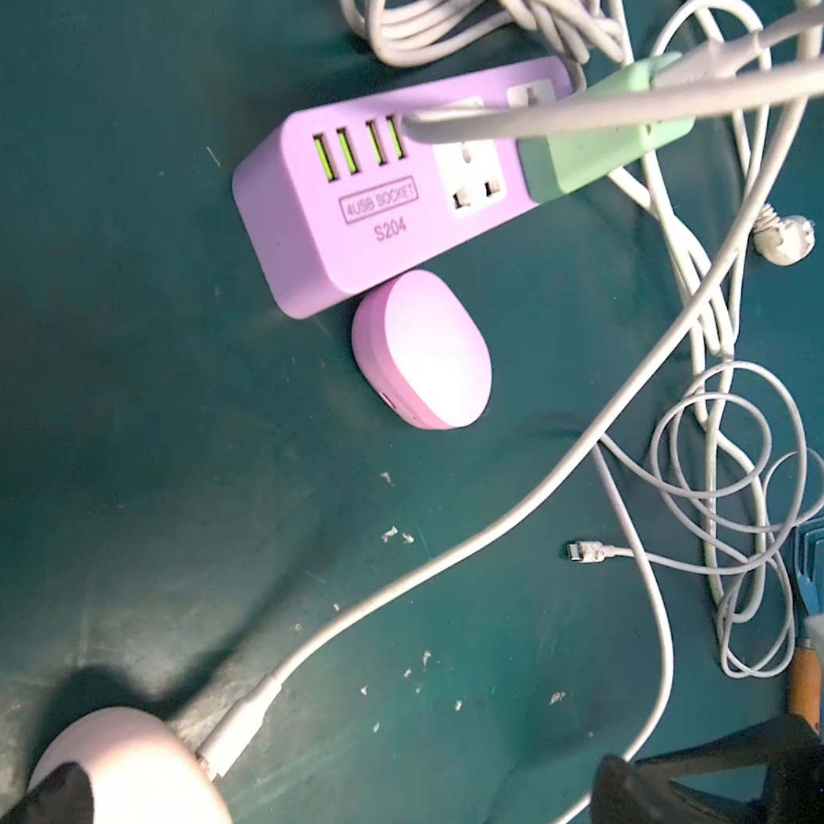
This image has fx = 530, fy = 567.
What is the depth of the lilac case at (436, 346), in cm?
19.9
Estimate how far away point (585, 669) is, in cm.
29.3
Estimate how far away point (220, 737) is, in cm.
15.6
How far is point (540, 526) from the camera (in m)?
0.266
